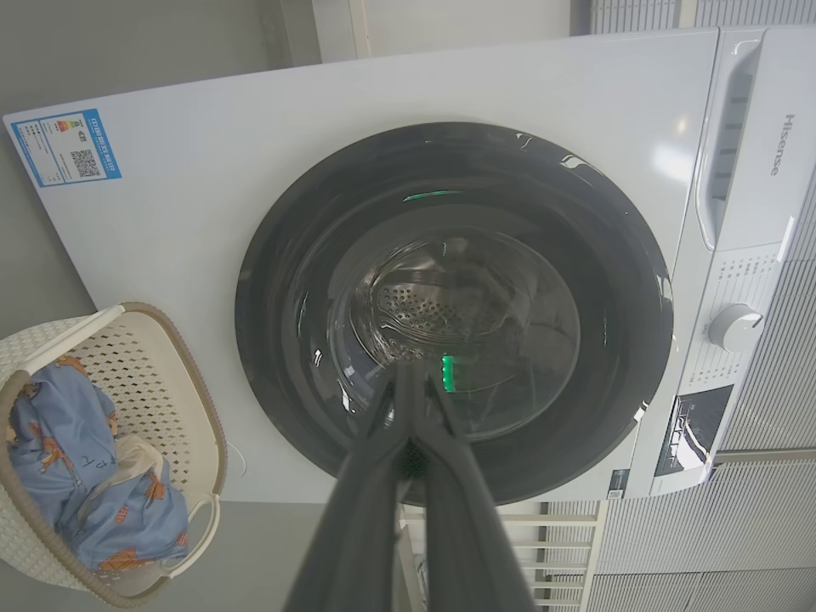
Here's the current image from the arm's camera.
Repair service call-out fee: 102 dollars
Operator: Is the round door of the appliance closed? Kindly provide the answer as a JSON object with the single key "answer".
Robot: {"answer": "yes"}
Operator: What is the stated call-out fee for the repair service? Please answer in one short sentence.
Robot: The call-out fee is 102 dollars.
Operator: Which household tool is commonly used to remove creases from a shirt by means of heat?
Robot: A clothes iron
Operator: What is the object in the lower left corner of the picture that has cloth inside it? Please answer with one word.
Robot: Basket
Operator: width check, the dial at (733, 327) vs 2.4cm: is it wider
Robot: Yes
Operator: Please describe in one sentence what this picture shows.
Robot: A gripper is positioned in front of a white front-loading washing machine, which appears sideways in the picture beside a woven-style basket holding blue patterned fabric.
